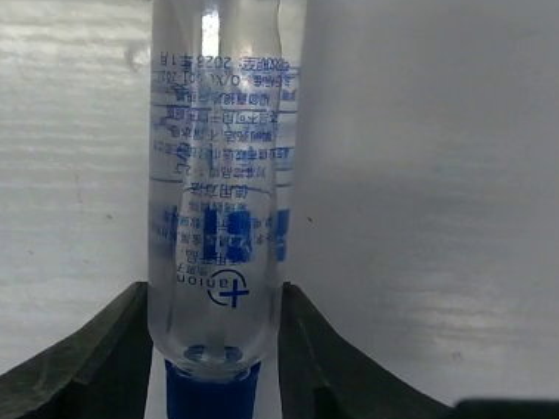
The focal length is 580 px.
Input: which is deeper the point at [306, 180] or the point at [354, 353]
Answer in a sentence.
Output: The point at [306, 180] is more distant.
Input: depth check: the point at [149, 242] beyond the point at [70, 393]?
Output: Yes
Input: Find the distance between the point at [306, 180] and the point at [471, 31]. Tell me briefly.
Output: Straight line: 2.0 in.
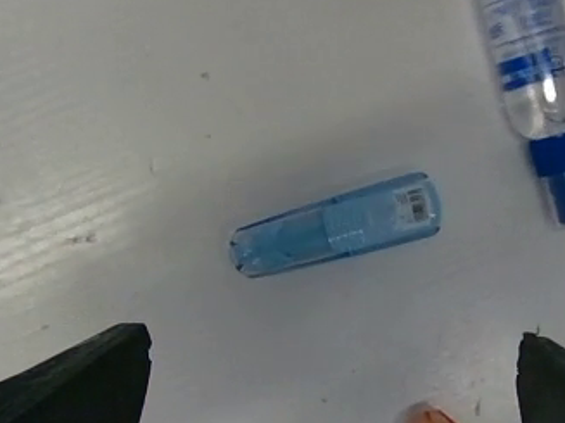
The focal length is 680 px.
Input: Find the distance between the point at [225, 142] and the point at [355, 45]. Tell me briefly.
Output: Straight line: 2.6 in.
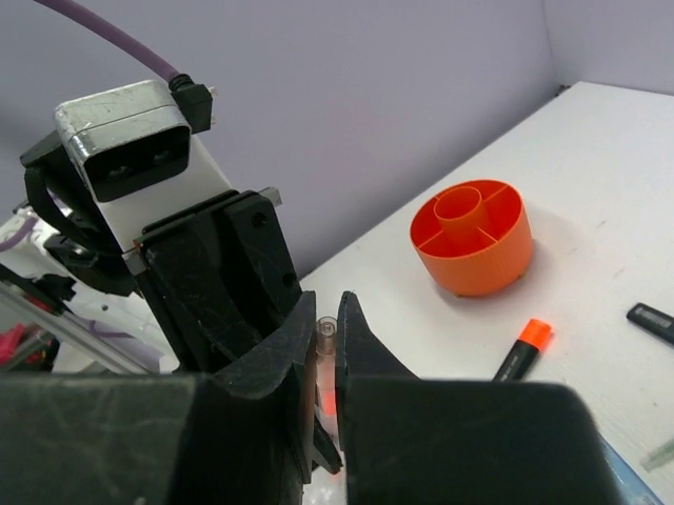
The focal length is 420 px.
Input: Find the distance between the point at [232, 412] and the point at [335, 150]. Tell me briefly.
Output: Straight line: 28.5 in.
